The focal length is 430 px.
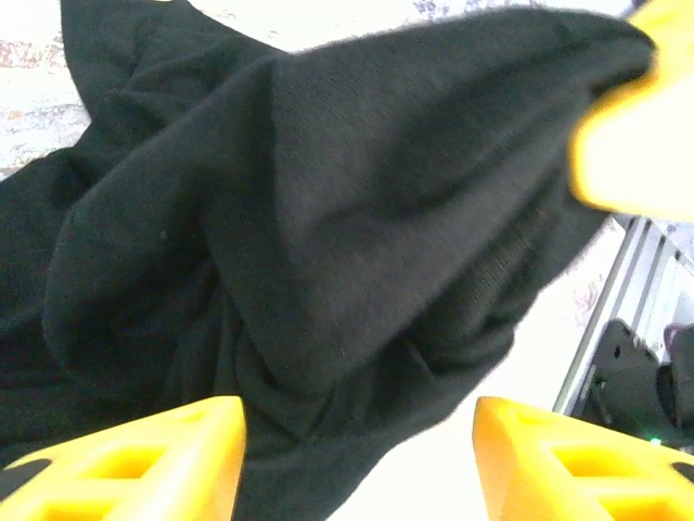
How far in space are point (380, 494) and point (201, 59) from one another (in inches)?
13.70

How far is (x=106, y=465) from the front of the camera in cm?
7.0

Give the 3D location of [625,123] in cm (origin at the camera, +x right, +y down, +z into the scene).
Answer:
(4.6, -2.3, 7.0)

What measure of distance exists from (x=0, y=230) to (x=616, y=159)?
0.29 metres

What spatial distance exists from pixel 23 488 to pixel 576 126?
101 millimetres

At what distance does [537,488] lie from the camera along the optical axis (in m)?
0.06

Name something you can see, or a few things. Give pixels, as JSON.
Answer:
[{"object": "black cloth", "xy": [325, 217]}]

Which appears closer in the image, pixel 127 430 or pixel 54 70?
pixel 127 430

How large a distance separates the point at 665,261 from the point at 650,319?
4.68 inches

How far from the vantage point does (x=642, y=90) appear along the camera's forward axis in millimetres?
70

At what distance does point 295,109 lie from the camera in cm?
7.7

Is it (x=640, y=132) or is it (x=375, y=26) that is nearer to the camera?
(x=640, y=132)

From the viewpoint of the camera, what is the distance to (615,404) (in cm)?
37.5

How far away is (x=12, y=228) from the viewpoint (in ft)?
0.77

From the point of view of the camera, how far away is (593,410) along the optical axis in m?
0.39

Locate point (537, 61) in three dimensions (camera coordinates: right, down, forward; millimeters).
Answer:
(31, -34, 71)

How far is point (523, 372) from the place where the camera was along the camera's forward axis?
38.1 cm

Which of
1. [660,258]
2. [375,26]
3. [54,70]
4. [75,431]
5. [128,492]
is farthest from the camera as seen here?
[660,258]
